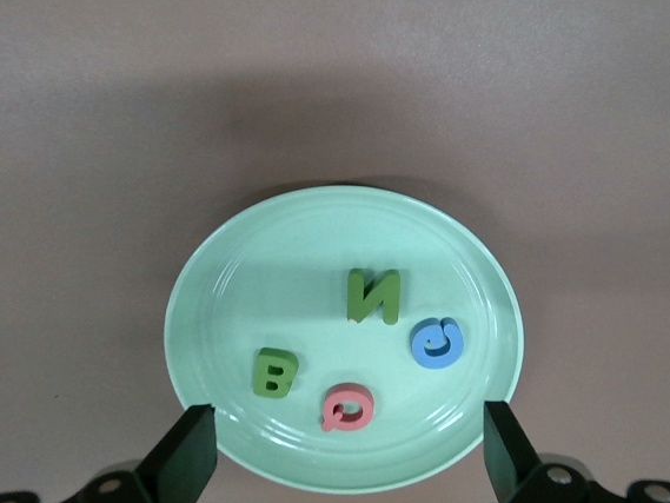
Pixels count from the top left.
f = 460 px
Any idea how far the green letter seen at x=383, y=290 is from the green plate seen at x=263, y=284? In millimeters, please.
69mm

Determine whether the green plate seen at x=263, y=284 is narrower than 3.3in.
No

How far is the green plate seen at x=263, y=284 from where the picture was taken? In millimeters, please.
261mm

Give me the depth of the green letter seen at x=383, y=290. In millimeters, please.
256mm

